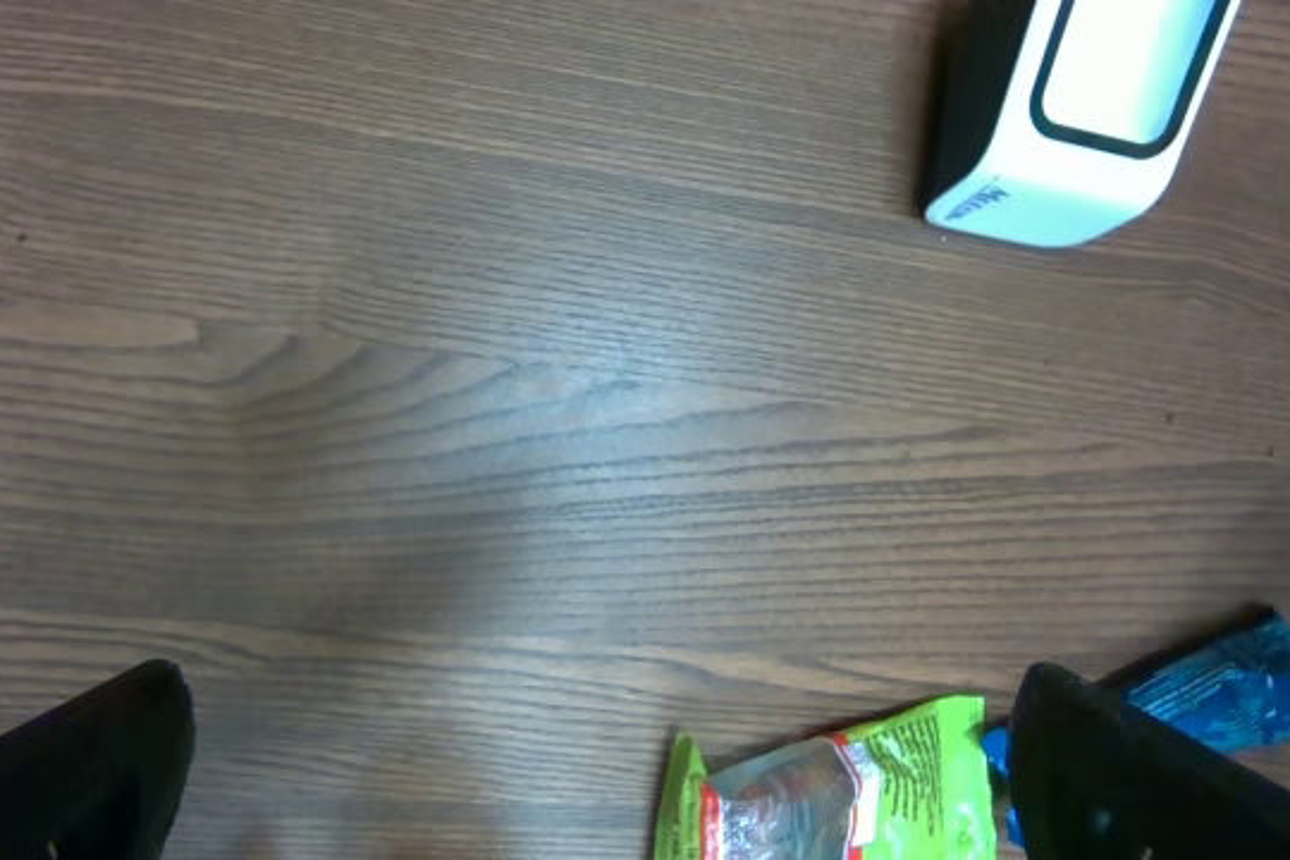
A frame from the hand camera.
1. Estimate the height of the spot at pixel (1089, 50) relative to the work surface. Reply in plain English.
It's 0.071 m up.
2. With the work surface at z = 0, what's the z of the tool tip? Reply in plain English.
The drop is 0.248 m.
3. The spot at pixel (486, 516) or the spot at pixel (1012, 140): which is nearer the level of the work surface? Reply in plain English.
The spot at pixel (486, 516) is lower.
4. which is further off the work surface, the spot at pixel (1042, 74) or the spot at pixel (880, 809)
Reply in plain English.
It's the spot at pixel (1042, 74).
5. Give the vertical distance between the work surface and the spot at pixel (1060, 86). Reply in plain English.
It's 0.068 m up.
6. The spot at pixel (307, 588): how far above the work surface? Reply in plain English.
It's 0.000 m up.
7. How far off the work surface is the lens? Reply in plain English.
It's 0.342 m up.
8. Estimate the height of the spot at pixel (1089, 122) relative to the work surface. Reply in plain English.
Its height is 0.067 m.
